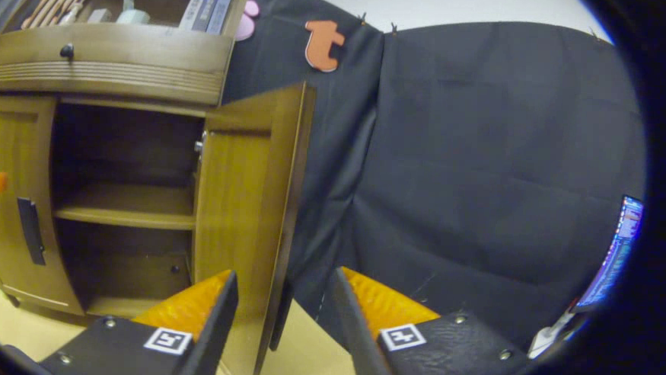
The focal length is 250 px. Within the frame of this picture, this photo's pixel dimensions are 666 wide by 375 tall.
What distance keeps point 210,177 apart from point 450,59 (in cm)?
89.4

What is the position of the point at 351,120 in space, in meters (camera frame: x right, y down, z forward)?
(0.069, -0.258, 0.814)

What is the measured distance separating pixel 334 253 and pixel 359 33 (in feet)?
3.351

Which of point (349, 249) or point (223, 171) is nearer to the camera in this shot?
point (223, 171)

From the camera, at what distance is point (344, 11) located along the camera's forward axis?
84.8 centimetres

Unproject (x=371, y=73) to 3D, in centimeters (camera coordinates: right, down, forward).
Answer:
(17.2, -49.5, 85.2)

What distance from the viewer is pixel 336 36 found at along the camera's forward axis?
808mm

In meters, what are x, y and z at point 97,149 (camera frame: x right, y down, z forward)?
(-0.587, -0.100, 0.391)

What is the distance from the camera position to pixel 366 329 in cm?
8.2

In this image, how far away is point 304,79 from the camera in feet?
2.423

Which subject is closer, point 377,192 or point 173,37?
point 173,37

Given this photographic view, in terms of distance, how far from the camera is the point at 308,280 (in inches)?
33.91

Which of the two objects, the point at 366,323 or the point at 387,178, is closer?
the point at 366,323

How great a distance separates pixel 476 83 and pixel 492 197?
1.361ft

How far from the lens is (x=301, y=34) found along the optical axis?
731 millimetres

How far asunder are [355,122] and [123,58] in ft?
2.410

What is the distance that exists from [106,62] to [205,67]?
6.13 inches

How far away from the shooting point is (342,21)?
83.4 centimetres

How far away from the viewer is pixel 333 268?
89.2 centimetres

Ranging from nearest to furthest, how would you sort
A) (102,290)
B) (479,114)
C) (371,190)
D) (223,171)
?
1. (223,171)
2. (102,290)
3. (479,114)
4. (371,190)

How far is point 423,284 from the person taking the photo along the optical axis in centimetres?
63.4

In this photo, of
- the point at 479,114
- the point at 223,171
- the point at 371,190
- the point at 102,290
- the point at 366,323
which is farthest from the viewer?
the point at 371,190

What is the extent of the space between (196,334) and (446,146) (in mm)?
761
